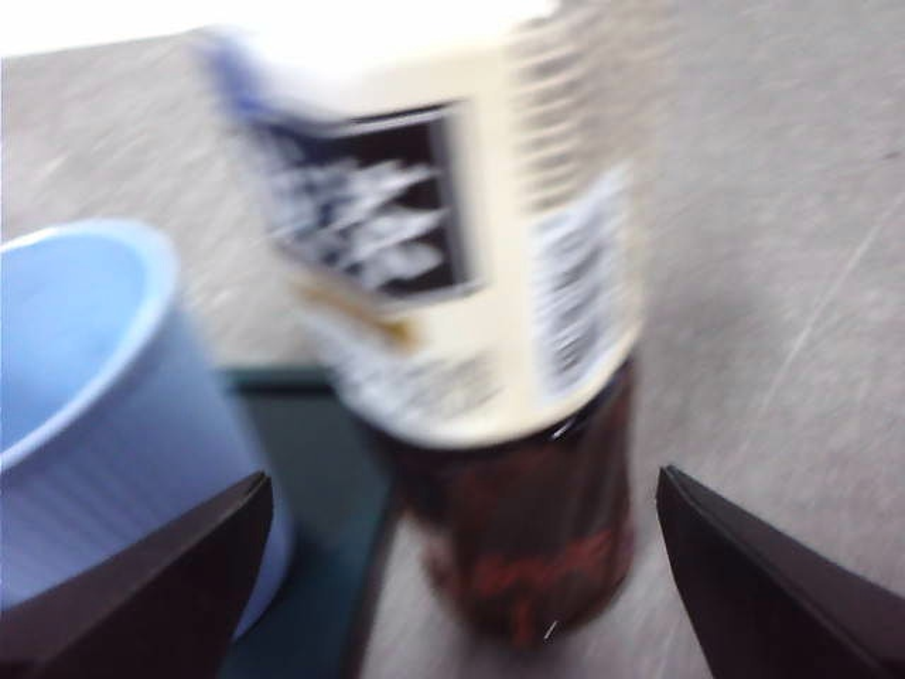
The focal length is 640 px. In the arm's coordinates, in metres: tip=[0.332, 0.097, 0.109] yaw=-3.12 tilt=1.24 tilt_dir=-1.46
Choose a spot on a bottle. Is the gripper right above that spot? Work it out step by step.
Bottle: pixel (447, 152)
Going straight down, the gripper lands at: (469, 490)
Error right in the image ≈ 0.013 m (as if seen from straight overhead; perspective puts the point's pixel left of the landing spot)
Error up in the image ≈ 0.001 m
Image right, in the arm's axes = (cos(yaw), sin(yaw)) = (cos(-3.12), sin(-3.12)) = (-1.000, -0.022)
Image up, in the arm's axes = (-sin(yaw), cos(yaw)) = (0.022, -1.000)
Move = error right × image right + error up × image up = 0.013 × (-1.000, -0.022) + 0.001 × (0.022, -1.000) = (-0.013, -0.001) m
Goal = tip + move = (0.332, 0.097) + (-0.013, -0.001) = (0.319, 0.096) m
Distance to move = √((-0.013)² + (-0.001)²) = 0.013 m
Lined up (within 0.02 m)? 0.013 < 0.02, so yes
